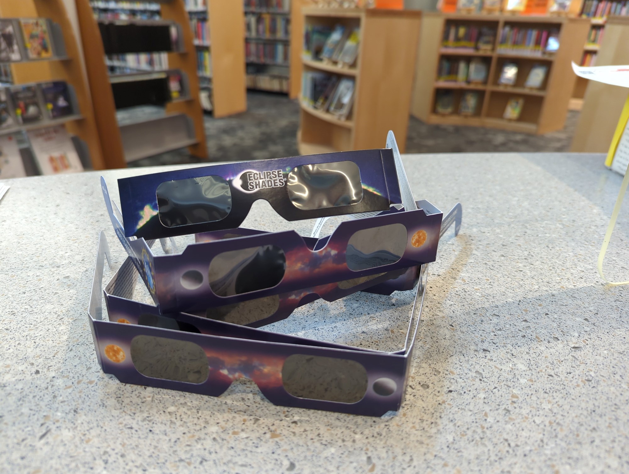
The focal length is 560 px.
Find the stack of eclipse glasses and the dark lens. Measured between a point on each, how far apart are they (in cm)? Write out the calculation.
Stack of eclipse glasses: pixel (264, 277), depth ~ 25.0 cm
Dark lens: pixel (324, 378), depth ~ 24.4 cm
Difference across the image ~ 5.1 cm
Depth difference = 25.0 - 24.4 = 0.6 cm
Straight-line distance = sqrt(difference across the image**2 + depth difference**2) = sqrt(5.1**2 + 0.6**2) = 5.1 cm
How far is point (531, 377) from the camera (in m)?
0.253
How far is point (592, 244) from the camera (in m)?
0.298
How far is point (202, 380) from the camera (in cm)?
24.7
